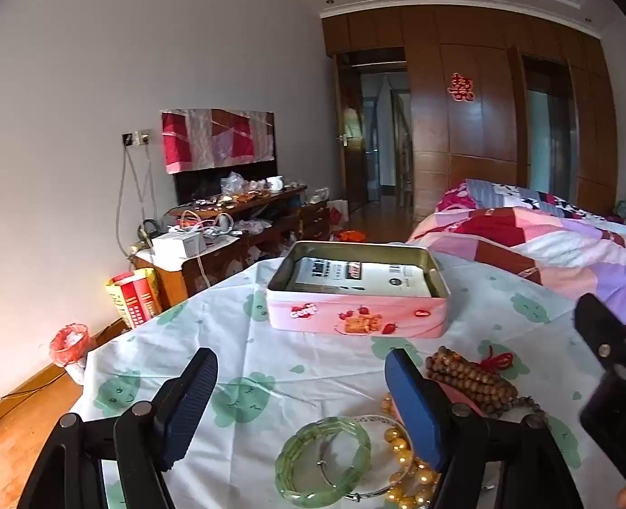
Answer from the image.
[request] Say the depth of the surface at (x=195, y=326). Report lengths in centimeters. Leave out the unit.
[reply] 29.5
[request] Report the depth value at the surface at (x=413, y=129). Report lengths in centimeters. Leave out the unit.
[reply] 274.1
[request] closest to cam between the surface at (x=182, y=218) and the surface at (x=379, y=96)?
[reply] surface at (x=182, y=218)
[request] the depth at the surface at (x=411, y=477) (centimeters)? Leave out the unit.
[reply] 12.8
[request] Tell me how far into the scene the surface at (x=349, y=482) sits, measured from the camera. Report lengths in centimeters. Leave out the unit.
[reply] 11.4
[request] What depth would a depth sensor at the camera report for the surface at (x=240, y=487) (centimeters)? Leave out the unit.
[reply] 12.6
